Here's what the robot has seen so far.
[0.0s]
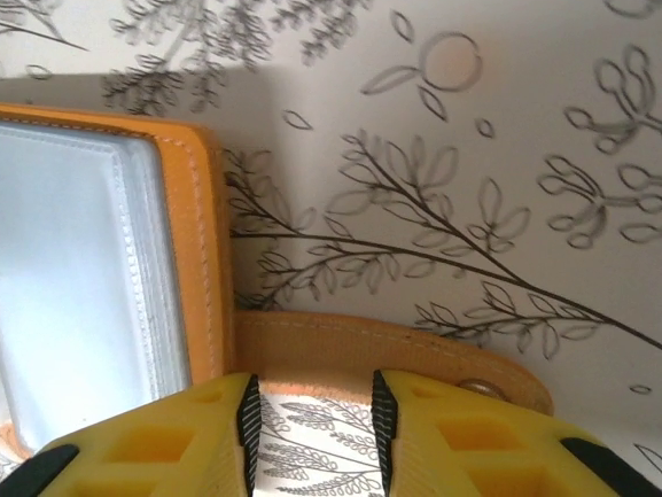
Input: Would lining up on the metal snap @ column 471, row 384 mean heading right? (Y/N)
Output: Y
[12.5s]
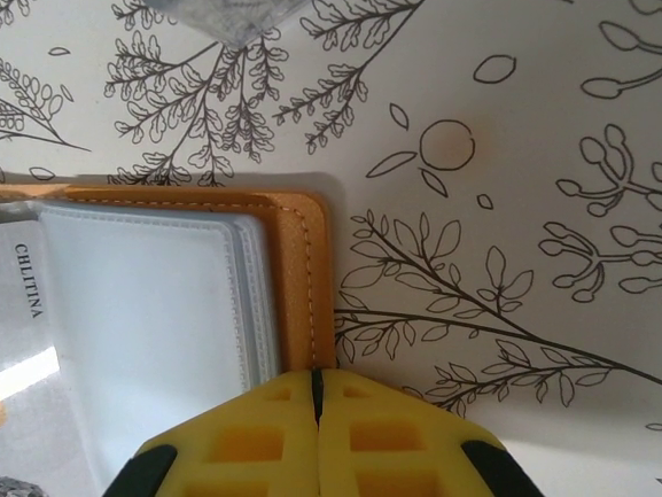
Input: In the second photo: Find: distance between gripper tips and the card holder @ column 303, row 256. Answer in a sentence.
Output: Measured at the fingertips, my distance to the card holder @ column 303, row 256 is 3 centimetres.
